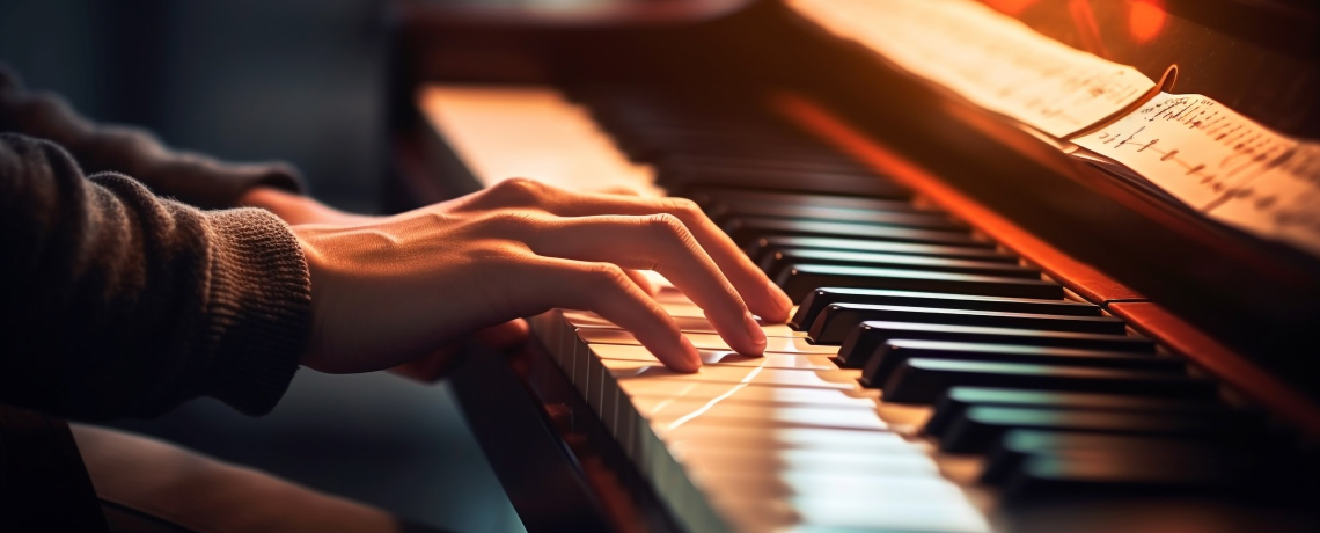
Prompt: Longest visible extent of the black piano key at (1033,378) in inches? Number only.
Response: 3.4

